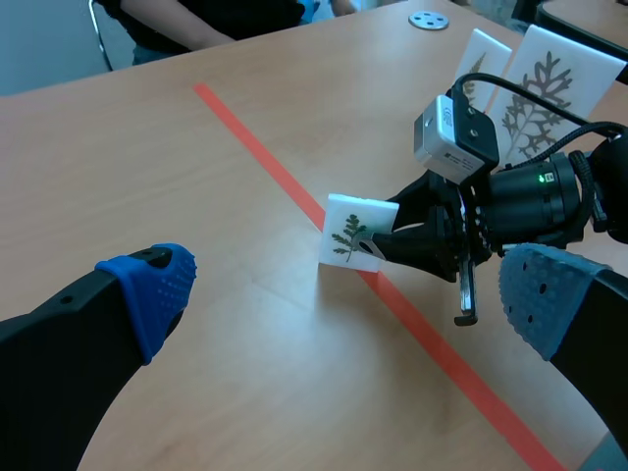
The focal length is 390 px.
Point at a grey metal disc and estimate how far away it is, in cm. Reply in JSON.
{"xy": [426, 20], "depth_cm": 73.0}
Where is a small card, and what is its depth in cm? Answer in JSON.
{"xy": [351, 216], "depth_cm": 30.9}
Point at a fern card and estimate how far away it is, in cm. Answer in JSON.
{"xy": [570, 74], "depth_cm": 37.2}
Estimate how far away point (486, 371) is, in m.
0.309
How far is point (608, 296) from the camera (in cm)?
7.7
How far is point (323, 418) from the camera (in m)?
0.280
